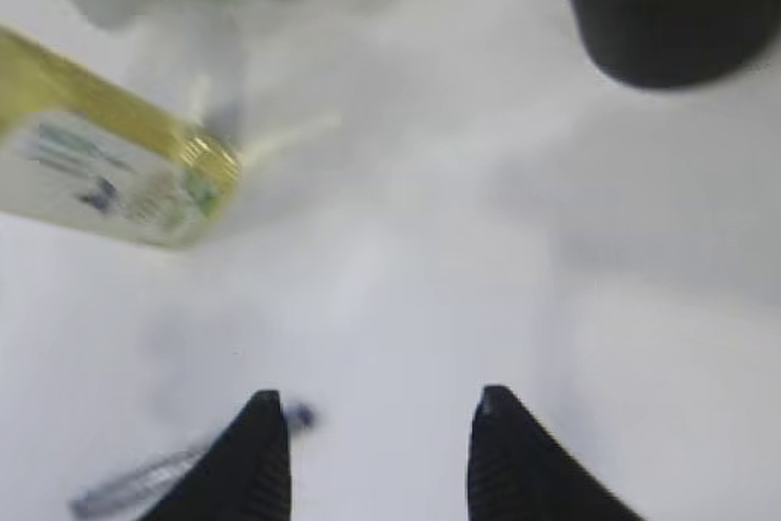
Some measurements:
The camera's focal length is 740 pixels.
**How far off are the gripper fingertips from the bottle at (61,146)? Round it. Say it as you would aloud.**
Twenty centimetres.

